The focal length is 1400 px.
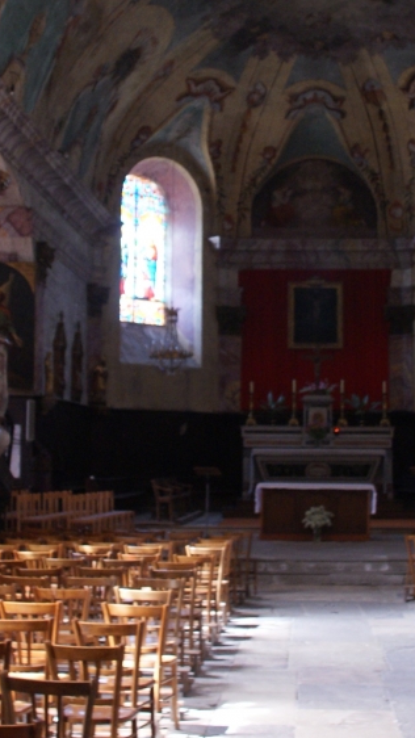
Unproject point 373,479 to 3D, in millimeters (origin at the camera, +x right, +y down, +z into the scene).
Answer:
(3285, 2177, 27752)

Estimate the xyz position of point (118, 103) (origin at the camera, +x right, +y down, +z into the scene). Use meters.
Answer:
(-1.84, -5.51, 28.64)

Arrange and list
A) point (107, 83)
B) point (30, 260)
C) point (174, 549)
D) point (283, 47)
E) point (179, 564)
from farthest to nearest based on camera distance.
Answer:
point (283, 47) → point (107, 83) → point (30, 260) → point (174, 549) → point (179, 564)

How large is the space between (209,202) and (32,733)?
2997cm

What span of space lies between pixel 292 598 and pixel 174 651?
23.8 feet

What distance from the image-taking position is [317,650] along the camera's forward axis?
1318 centimetres

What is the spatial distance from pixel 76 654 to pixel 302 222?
29.2m

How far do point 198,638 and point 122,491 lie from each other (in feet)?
59.7

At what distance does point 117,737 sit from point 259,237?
2846 cm

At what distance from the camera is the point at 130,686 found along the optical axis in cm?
815

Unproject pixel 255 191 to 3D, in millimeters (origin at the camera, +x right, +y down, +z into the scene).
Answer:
(1207, -4485, 34907)

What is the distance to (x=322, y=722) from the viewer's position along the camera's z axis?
9589mm

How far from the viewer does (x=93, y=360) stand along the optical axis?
30703 mm

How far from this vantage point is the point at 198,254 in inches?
1359

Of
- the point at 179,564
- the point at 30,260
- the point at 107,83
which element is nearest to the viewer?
the point at 179,564

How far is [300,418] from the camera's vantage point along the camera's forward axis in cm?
3299

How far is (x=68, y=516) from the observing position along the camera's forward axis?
2130cm

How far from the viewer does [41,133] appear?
2425 centimetres

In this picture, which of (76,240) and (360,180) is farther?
(360,180)

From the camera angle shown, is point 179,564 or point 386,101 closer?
point 179,564

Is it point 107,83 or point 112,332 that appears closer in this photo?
point 107,83

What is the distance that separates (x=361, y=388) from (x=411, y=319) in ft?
6.87

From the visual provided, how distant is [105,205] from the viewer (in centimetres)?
3078
